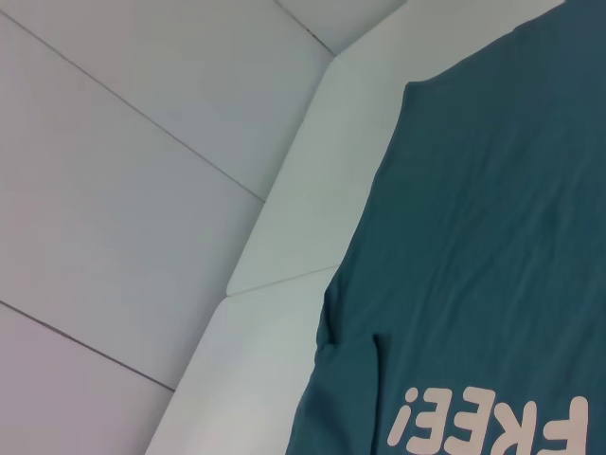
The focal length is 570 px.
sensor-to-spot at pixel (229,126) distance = 111.6 cm
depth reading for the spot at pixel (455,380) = 46.3 cm
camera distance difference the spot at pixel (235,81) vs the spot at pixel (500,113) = 51.5 cm
